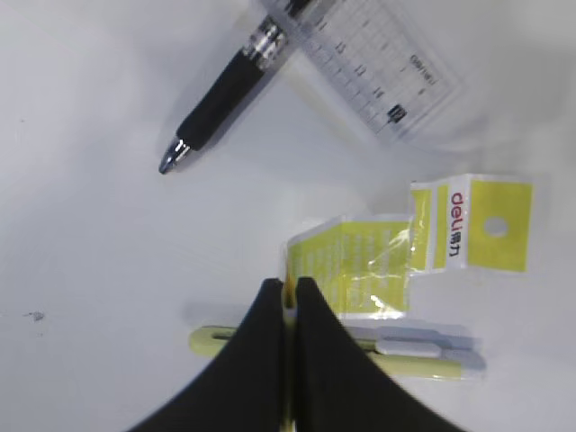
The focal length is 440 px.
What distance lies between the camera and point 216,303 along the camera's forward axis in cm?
19.4

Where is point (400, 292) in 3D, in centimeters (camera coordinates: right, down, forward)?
(4.7, 4.0, 18.9)

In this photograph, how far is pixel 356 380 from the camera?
0.072m

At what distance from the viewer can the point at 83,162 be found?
17.6 cm

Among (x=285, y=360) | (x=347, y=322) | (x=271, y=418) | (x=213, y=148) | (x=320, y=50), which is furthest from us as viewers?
(x=347, y=322)

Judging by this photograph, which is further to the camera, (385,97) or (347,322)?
(347,322)

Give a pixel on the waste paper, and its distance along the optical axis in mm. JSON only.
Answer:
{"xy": [378, 261], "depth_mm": 183}

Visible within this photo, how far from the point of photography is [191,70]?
0.163 metres

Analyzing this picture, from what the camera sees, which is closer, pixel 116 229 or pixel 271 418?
pixel 271 418

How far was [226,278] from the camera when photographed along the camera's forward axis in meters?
0.190

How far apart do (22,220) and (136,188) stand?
0.166 ft

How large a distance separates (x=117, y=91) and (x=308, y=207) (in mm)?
85

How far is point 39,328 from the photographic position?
0.200 m

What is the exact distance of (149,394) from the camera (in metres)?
0.209

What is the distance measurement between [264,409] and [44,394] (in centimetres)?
19.5

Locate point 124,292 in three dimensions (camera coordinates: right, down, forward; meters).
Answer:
(-0.072, 0.041, 0.193)

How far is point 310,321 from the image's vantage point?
3.61 inches

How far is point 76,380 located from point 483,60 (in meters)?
0.221
